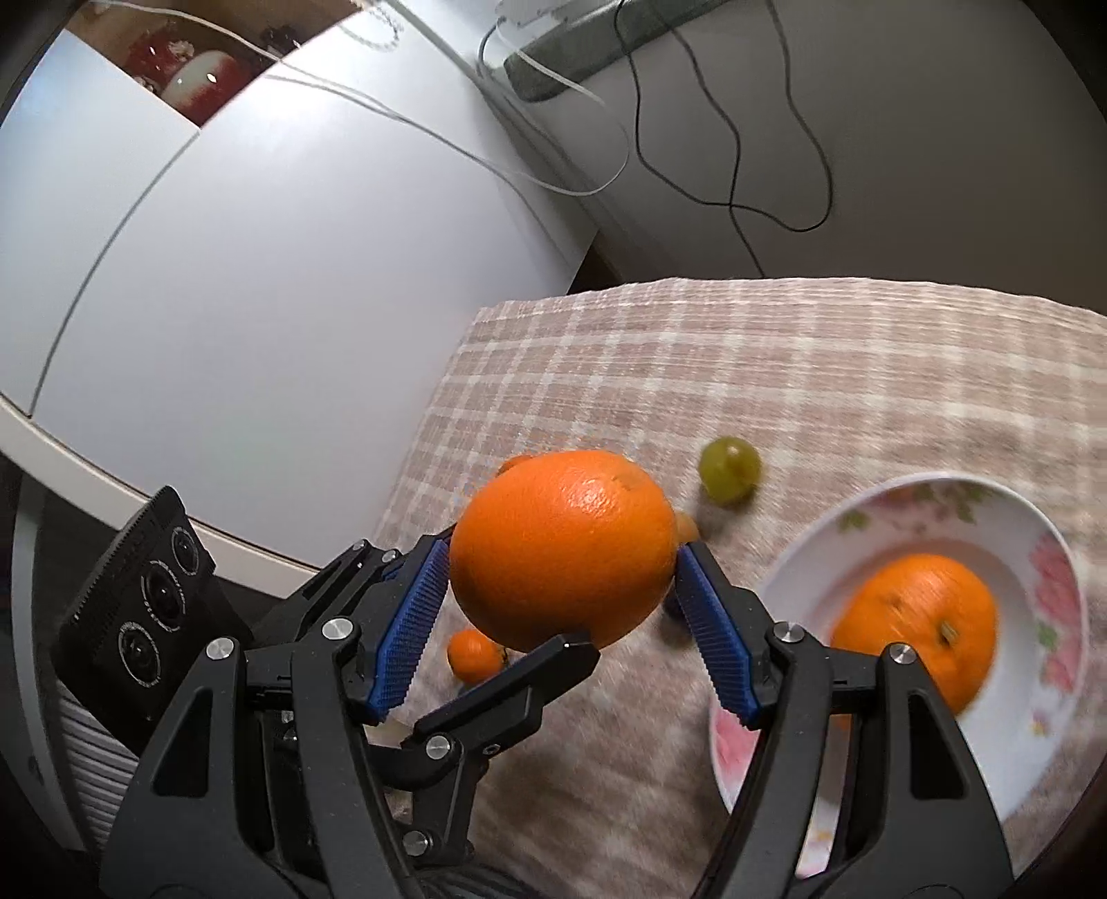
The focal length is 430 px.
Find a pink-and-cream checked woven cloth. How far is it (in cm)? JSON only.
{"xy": [851, 382], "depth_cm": 19.7}
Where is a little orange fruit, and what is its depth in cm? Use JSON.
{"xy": [474, 660], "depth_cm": 23.3}
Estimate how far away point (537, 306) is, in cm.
40.3
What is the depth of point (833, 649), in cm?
6.5
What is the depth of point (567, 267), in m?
0.611
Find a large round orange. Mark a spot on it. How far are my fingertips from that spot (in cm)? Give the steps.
Where the fingertips would meet: pixel (559, 554), depth ≈ 12.9 cm
Large round orange: pixel (566, 541), depth ≈ 10.4 cm
Ahead = object depth - fingertip depth = 10.4 - 12.9 = -2.5 cm
Right of the fingertips ≈ 0.2 cm
Down from the fingertips ≈ -1.0 cm
Distance = √(ahead² + right² + down²) = √((-2.5)² + 0.2² + (-1.0)²) = 2.7 cm
